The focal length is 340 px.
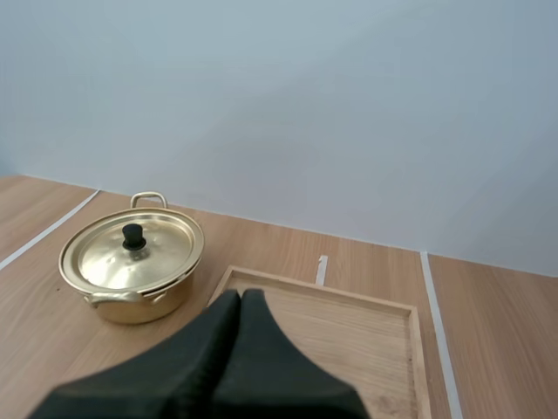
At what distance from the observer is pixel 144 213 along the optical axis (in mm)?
483

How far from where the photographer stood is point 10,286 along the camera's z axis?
1.471 ft

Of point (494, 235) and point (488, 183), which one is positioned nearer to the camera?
point (488, 183)

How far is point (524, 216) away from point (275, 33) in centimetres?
44.8

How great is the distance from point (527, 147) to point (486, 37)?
0.161m

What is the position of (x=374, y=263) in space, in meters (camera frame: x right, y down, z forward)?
(0.150, 0.081, 0.543)

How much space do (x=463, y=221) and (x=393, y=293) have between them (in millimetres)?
166

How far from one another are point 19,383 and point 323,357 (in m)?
0.321

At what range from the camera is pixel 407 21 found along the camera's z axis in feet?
1.321

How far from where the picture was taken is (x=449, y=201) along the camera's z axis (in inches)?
20.31

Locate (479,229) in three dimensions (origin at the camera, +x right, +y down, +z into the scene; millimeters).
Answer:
(313, 26, 530)

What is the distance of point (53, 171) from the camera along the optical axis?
661 mm

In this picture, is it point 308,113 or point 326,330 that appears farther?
point 308,113

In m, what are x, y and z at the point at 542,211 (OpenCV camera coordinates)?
(0.385, -0.002, 0.492)

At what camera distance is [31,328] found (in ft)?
1.308

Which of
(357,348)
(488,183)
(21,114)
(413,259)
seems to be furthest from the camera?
(21,114)

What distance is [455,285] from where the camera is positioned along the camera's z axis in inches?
20.15

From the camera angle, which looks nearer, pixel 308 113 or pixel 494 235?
pixel 308 113

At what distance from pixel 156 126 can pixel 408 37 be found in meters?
0.397

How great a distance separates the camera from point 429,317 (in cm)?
45.8

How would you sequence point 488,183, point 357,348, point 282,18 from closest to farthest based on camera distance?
point 357,348 → point 282,18 → point 488,183

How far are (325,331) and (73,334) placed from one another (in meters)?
0.302

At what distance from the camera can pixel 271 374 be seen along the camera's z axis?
61 millimetres
